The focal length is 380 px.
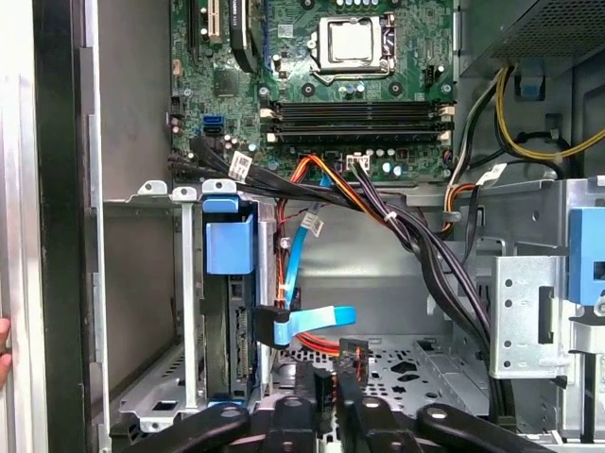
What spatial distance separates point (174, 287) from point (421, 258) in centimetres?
21.9

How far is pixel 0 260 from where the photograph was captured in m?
0.358

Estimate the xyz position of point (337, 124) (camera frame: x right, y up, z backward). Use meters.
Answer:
(0.030, 0.092, -0.320)

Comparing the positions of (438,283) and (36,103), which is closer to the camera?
(36,103)

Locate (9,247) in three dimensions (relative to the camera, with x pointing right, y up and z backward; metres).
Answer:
(-0.283, -0.016, -0.357)

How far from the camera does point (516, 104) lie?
0.329m

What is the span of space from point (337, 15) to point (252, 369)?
293 millimetres

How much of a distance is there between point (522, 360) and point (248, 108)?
0.892ft

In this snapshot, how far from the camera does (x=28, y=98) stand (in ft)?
1.150

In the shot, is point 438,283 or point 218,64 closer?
point 438,283

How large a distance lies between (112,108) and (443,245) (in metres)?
0.233

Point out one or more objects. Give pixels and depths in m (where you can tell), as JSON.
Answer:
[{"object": "black plug", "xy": [352, 352]}, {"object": "disk", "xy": [229, 237], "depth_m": 0.190}, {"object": "blue flat cable", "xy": [317, 320]}]

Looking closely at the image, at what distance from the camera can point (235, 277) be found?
0.196 meters

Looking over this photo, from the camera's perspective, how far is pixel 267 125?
1.021ft

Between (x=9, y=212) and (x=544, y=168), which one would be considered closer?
(x=544, y=168)

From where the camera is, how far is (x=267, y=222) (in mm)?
206

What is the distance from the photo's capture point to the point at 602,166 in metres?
0.294

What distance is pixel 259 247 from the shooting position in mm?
200
